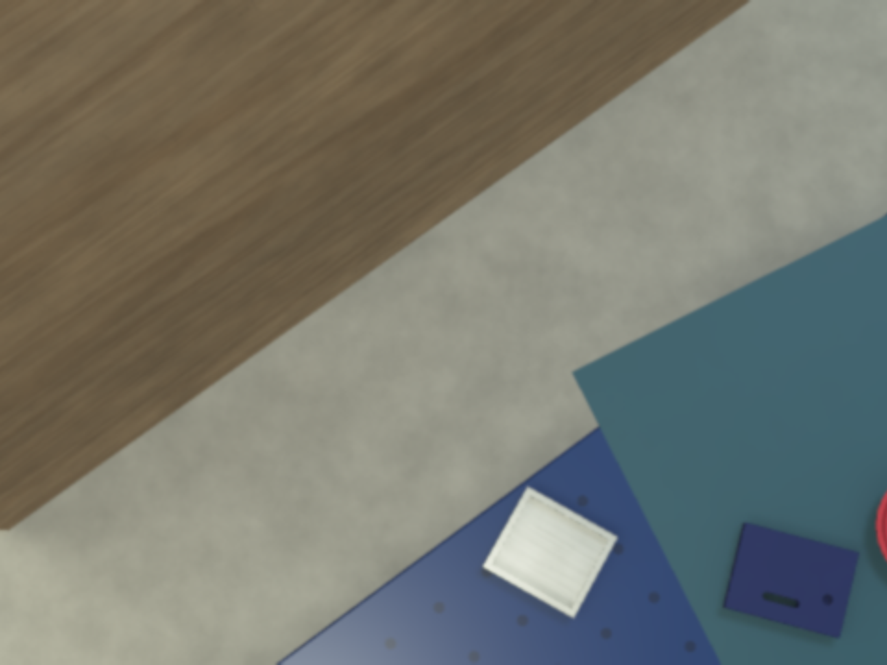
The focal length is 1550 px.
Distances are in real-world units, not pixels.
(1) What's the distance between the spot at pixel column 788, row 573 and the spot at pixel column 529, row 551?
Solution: around 0.184 metres
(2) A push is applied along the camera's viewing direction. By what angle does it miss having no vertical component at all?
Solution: around 80°
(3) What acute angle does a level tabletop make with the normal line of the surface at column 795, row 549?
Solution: around 90°
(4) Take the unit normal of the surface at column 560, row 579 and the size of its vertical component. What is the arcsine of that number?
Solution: around 90°
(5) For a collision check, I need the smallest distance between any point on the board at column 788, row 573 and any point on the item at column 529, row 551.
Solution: around 0.085 metres
